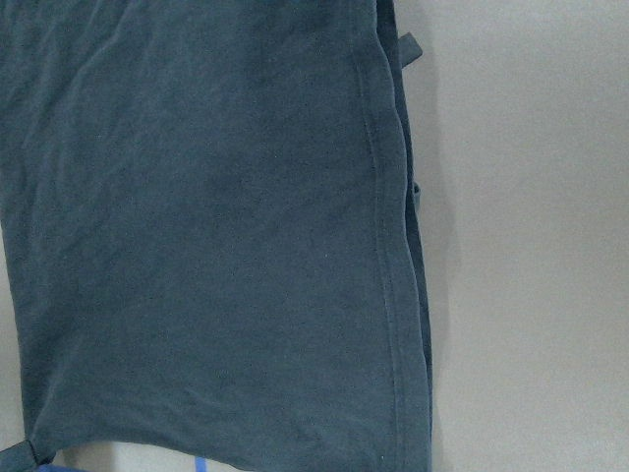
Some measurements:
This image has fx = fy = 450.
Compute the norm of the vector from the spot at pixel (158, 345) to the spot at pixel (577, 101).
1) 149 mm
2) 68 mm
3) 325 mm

3

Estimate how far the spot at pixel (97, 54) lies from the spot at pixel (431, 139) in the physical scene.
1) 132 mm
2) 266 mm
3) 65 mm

2

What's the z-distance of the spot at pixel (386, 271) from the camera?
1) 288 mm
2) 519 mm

1

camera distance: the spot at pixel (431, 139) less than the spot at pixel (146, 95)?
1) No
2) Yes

2

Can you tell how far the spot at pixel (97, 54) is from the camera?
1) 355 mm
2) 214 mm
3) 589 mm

1

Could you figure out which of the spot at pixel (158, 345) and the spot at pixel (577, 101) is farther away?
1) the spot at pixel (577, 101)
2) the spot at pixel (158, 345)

2

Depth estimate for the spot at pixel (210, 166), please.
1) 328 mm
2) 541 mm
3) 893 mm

1

